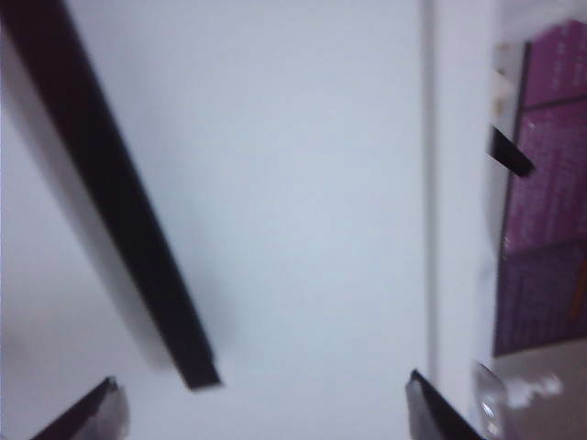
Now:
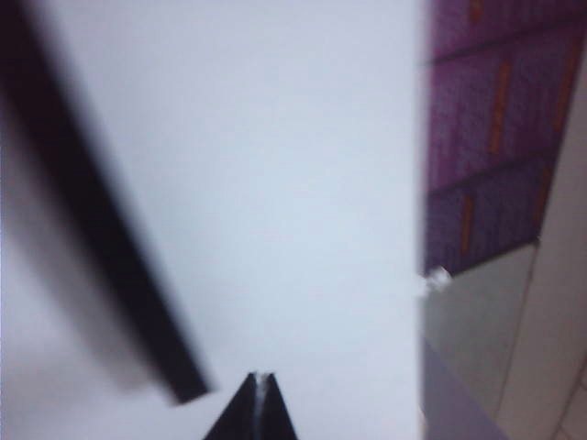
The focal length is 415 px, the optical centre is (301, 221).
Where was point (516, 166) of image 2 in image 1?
out of view
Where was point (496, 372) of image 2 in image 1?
out of view
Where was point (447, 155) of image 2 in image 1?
[569, 208]
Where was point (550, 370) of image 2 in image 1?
out of view
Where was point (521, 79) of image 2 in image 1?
out of view
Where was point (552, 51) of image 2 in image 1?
out of view
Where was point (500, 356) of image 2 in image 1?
out of view
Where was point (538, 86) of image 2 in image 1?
out of view
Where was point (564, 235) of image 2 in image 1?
out of view
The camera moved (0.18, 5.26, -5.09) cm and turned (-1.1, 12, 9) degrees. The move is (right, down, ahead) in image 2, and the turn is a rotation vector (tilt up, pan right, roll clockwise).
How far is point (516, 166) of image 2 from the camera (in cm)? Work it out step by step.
Same point in image 1: out of view, so can't triangulate
Estimated depth ≈ 138.3 cm
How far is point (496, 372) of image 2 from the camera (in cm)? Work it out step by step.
Same point in image 1: out of view, so can't triangulate
Estimated depth ≈ 204.9 cm
